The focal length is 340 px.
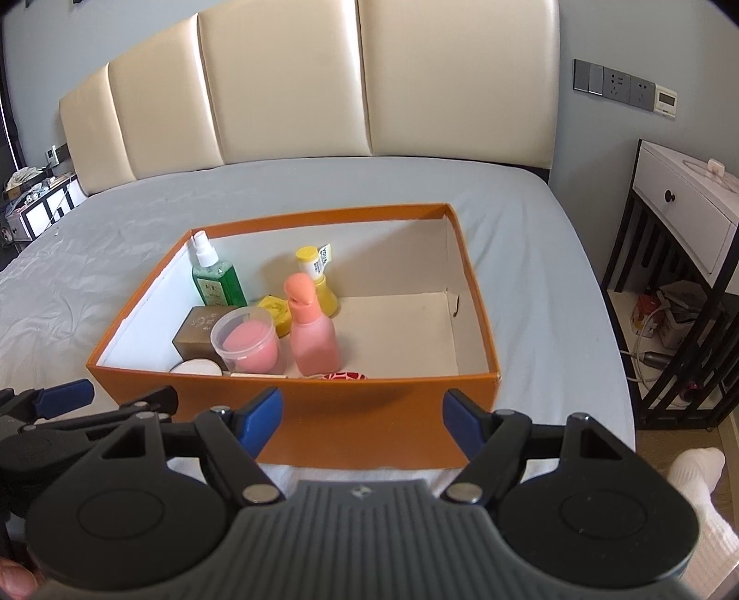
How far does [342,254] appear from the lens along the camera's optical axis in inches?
14.54

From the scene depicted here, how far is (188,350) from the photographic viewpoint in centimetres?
31.6

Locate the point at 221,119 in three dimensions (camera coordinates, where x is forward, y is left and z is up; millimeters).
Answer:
(800, 392, 510)

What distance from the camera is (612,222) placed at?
726mm

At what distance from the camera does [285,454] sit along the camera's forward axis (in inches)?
9.39

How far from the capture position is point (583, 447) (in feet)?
0.23

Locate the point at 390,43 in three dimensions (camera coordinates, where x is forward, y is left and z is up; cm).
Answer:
(56.9, -5.9, 54.6)

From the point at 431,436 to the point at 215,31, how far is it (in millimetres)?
996

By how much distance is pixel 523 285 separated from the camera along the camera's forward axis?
392mm

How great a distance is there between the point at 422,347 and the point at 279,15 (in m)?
0.80

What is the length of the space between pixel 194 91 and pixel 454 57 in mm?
705

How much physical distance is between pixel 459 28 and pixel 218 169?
0.74 metres

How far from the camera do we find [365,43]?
23.05 inches

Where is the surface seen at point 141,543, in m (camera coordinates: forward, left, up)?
(0.036, 0.036, -0.039)

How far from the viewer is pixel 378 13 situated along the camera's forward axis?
0.53 m

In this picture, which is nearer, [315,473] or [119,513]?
[119,513]

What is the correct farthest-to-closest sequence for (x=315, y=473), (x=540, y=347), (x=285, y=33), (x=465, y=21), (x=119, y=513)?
(x=285, y=33)
(x=465, y=21)
(x=540, y=347)
(x=315, y=473)
(x=119, y=513)

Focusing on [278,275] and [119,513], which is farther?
[278,275]

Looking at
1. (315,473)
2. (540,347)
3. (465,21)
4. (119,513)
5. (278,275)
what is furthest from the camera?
(465,21)

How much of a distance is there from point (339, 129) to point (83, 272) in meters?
0.67

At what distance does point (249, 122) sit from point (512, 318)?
0.81m

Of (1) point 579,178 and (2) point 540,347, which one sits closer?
(2) point 540,347

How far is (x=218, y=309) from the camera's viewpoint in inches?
13.82
